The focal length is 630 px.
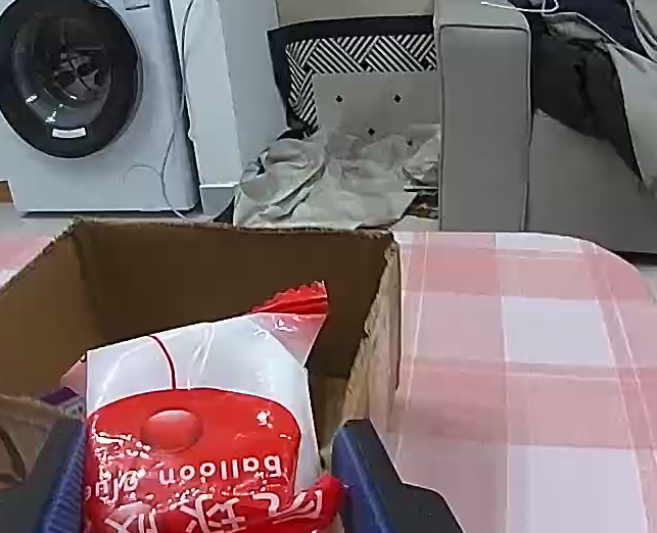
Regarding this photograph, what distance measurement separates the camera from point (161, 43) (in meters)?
1.622

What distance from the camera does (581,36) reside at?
54.16 inches

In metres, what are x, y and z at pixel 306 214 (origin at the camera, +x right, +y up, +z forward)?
(-0.060, 0.140, 1.709)

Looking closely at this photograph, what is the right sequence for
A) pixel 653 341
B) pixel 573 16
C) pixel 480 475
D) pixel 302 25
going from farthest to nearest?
pixel 302 25
pixel 573 16
pixel 653 341
pixel 480 475

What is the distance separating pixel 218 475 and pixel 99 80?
75.37 inches

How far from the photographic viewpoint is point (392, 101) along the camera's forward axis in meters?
2.269

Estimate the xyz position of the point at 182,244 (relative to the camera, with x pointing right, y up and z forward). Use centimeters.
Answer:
(-9.0, 1.4, 38.3)

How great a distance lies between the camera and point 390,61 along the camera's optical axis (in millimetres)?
2195

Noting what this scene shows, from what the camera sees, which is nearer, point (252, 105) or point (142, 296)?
point (142, 296)

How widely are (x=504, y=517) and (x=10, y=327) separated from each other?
298 mm

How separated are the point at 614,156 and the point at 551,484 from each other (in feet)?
3.823

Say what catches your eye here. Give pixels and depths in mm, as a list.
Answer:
- red-and-white balloon-print bag (199, 456): 105 mm

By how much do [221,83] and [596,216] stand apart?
105.6 centimetres

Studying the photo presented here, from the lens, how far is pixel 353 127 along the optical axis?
233.6 cm

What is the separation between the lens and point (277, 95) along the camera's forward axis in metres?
2.197

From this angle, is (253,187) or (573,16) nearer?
(573,16)

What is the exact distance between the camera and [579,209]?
54.86 inches

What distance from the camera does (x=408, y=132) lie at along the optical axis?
7.494 ft
